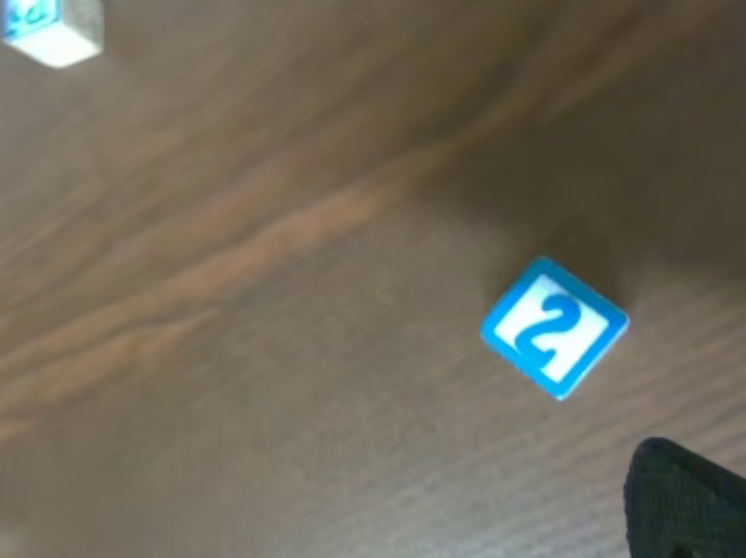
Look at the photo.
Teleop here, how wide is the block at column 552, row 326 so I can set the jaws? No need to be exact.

3 centimeters

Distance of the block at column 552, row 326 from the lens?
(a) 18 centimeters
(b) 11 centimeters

(a) 18 centimeters

